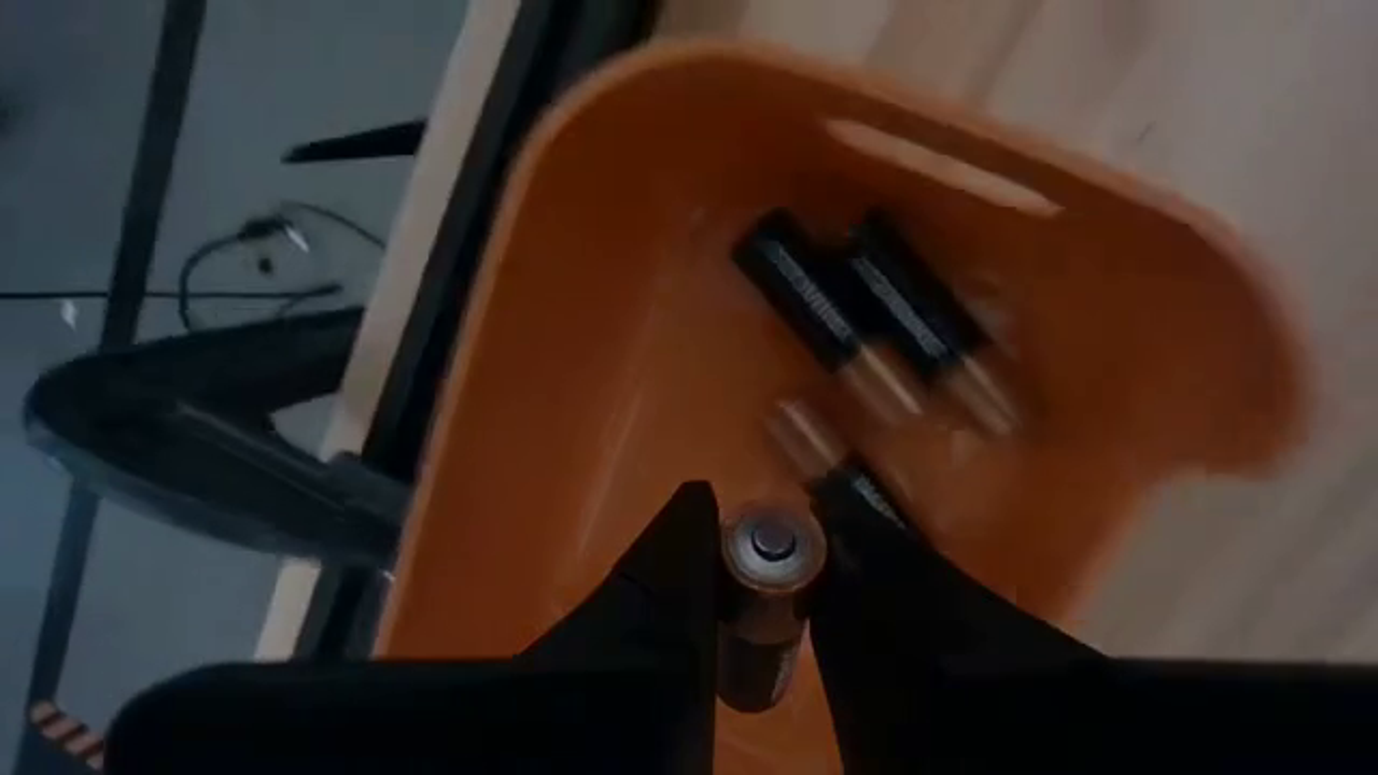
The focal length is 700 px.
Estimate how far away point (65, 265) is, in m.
1.27
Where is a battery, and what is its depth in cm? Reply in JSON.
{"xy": [771, 534], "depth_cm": 8.9}
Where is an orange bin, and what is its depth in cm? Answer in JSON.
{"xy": [629, 358], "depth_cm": 15.3}
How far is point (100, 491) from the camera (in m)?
0.14
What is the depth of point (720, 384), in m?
0.15
